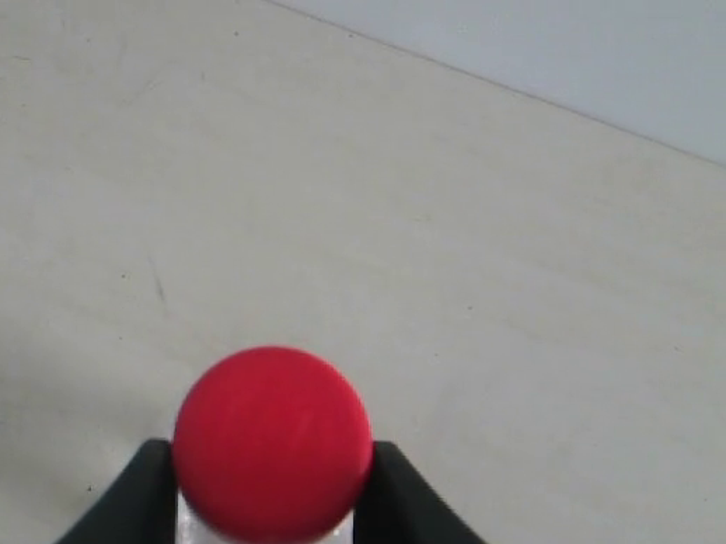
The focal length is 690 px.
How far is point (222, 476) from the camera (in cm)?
10.5
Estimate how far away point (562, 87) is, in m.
0.424
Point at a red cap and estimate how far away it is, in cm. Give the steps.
Location: (272, 428)
Opposite edges: (227, 536), (316, 358)
Apparent size = sqrt((316 - 227)^2 + (536 - 358)^2) = 199 px
Real size: about 3.1 cm
Distance = focal length * real size / apparent size = 690 * 3.1 / 199 = 10.7 cm
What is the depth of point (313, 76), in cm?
43.6
